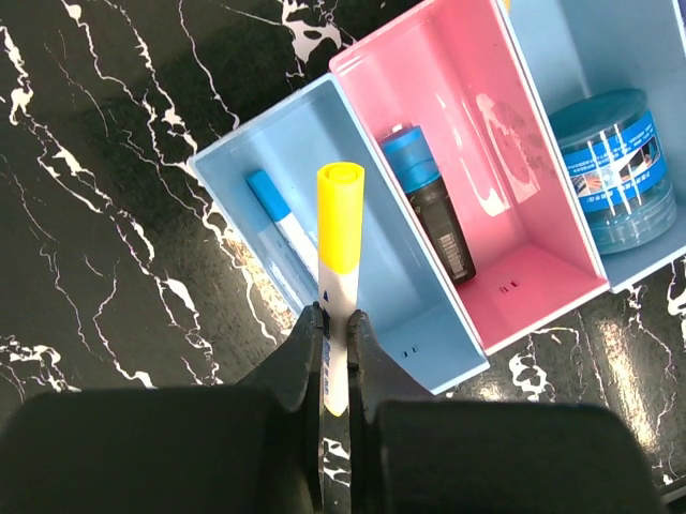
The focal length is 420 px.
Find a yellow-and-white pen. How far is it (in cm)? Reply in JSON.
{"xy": [339, 179], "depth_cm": 11.0}
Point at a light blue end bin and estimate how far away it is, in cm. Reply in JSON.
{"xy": [311, 131], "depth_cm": 24.7}
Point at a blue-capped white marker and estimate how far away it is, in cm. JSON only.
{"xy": [258, 181], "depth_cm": 24.6}
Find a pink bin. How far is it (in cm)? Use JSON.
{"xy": [442, 70], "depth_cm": 24.3}
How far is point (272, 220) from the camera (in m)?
0.255
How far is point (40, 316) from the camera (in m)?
0.268
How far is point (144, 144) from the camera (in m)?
0.244
